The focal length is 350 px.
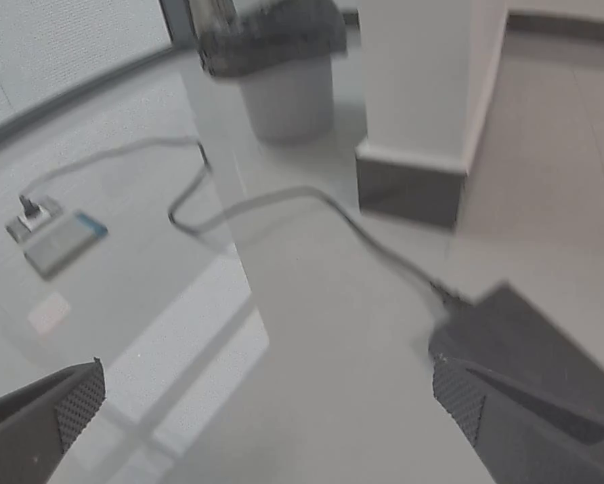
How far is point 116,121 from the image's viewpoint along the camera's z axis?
95.0 cm

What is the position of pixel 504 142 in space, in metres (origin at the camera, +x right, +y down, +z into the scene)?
(0.370, -0.169, 0.574)

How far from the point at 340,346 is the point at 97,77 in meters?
1.51

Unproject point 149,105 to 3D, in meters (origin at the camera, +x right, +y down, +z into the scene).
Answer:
(-0.493, -0.436, 1.012)

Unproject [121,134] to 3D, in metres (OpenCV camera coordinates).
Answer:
(-0.499, -0.290, 0.861)

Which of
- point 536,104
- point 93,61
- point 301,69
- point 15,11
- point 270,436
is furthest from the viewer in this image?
point 93,61

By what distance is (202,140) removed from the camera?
29.17 inches

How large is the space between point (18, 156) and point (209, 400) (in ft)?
3.55

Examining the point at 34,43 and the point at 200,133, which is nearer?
the point at 200,133

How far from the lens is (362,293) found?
0.39m

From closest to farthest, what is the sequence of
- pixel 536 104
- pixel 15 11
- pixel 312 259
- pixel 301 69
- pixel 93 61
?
pixel 312 259 < pixel 301 69 < pixel 536 104 < pixel 15 11 < pixel 93 61

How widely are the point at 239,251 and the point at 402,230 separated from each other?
21.7cm

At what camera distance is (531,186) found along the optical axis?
477 mm

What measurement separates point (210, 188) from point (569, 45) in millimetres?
1296

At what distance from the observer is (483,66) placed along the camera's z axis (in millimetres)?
409

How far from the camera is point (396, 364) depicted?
0.33 meters

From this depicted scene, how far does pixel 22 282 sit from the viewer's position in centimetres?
46.8

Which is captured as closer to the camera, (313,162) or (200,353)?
(200,353)

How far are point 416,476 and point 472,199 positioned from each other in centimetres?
36.3

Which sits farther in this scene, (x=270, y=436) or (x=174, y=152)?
(x=174, y=152)

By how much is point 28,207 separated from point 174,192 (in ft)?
1.10

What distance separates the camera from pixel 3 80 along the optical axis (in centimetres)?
96.1

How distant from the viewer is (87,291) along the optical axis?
44.1 centimetres
